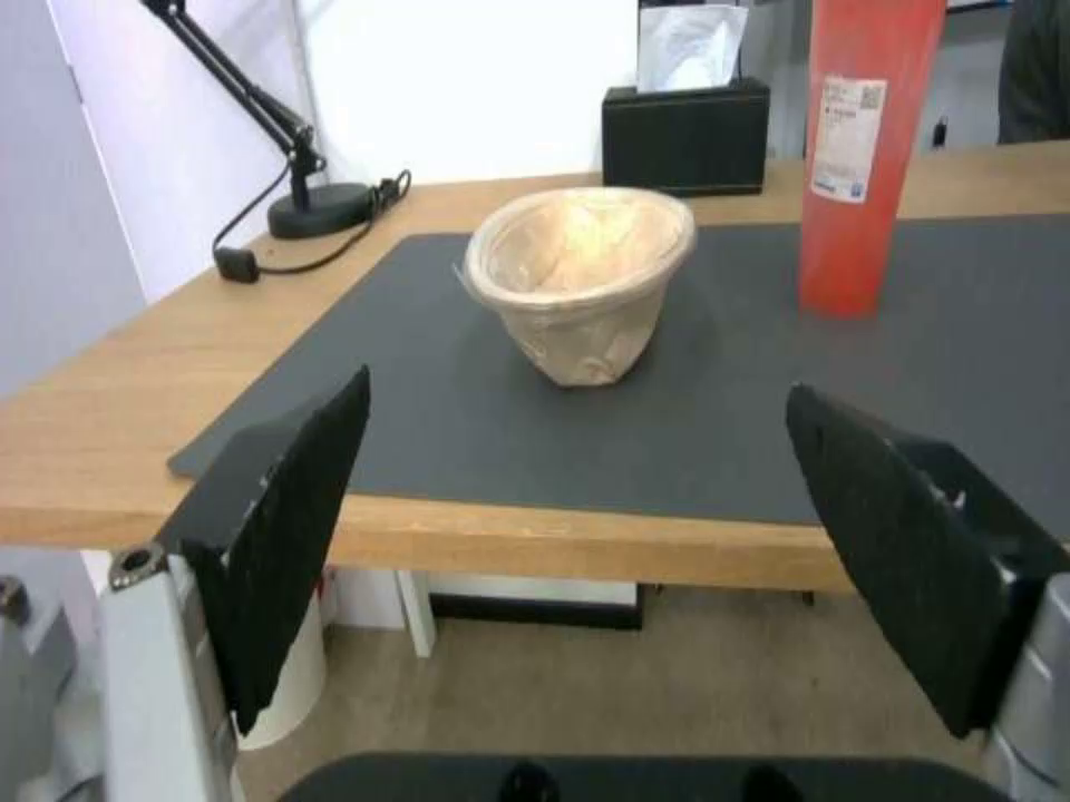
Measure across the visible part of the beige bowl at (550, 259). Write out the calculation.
Actual size ≈ 13.5 cm
Endpoints: (480, 226), (659, 311)
Apparent size = √((659 - 480)² + (311 - 226)²) = 198 px
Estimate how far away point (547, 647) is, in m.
1.17
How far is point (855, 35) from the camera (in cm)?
32.4
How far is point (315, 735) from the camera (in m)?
1.05
